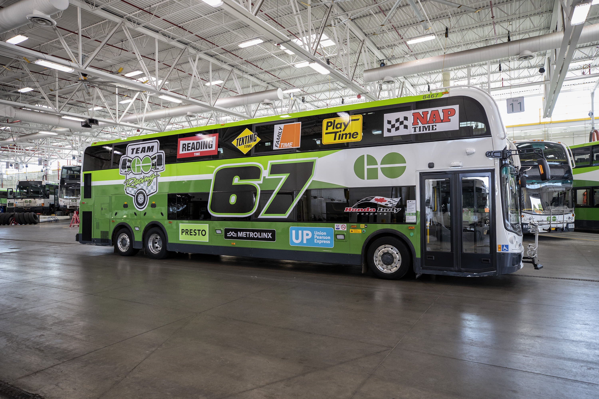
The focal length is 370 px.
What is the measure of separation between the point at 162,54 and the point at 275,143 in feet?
41.8

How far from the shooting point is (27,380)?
3422mm

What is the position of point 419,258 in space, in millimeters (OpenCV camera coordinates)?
(2329, 1144, 7109)

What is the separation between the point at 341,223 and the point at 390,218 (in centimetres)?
104

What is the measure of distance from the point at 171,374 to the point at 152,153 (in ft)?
27.5

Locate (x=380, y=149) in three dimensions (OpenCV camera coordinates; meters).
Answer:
(1.65, -1.02, 7.50)

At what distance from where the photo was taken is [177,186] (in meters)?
10.2

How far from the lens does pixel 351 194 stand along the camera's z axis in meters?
7.76

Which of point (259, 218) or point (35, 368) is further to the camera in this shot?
point (259, 218)

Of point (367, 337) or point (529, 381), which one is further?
point (367, 337)

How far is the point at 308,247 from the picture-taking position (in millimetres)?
8258

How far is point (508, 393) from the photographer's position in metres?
3.11

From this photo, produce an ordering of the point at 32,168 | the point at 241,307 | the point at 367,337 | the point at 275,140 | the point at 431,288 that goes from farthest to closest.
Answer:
the point at 32,168
the point at 275,140
the point at 431,288
the point at 241,307
the point at 367,337

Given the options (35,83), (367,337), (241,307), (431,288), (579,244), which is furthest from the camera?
(35,83)

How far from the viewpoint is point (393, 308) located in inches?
219

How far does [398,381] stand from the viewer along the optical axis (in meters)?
3.32

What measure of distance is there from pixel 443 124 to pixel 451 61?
29.2ft

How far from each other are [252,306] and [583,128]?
34.4 metres

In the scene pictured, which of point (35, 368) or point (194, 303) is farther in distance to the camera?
point (194, 303)

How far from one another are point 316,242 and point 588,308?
15.7 feet

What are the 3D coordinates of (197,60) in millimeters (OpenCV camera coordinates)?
(-4686, -6359, 16844)

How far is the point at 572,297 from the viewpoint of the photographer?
618cm

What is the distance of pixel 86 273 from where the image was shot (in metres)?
8.75
